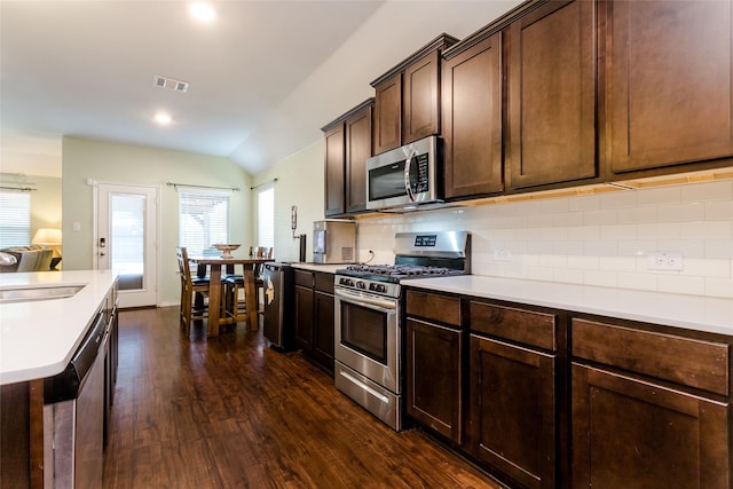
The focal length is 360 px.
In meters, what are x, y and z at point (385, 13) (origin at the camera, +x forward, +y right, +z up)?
(2.49, 0.13, 1.61)

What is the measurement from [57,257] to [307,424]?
25.9 feet

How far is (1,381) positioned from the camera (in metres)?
0.67

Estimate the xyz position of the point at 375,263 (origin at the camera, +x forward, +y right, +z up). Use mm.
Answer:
(3545, 85, -193)

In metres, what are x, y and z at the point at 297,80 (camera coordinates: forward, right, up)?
(3.62, -0.70, 1.66)

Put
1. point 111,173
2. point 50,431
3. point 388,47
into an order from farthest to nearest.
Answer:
point 111,173
point 388,47
point 50,431

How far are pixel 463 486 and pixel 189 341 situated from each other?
3.41m

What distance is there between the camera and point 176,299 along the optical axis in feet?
20.5

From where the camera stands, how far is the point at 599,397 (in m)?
1.30

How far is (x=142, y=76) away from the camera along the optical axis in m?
3.53

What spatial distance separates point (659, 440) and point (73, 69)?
16.2 ft

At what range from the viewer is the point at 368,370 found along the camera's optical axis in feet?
7.88

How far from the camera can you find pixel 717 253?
4.85 feet

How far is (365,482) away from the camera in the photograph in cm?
170

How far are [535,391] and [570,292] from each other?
49cm

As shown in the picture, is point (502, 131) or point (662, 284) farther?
point (502, 131)

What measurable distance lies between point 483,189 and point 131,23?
2870 mm

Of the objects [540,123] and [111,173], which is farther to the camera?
[111,173]

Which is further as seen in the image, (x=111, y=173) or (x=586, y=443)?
(x=111, y=173)

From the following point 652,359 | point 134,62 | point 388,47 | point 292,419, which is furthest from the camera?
point 134,62

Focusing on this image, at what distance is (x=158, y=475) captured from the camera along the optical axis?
1750 millimetres

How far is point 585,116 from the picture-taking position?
159cm

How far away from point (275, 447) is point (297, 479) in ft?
1.05
